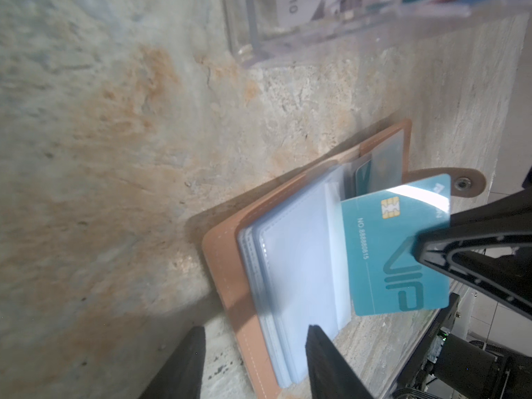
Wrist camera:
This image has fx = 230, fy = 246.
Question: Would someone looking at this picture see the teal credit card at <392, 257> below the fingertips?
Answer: no

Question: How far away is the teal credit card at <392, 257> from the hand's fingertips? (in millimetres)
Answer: 95

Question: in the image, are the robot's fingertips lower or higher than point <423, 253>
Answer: lower

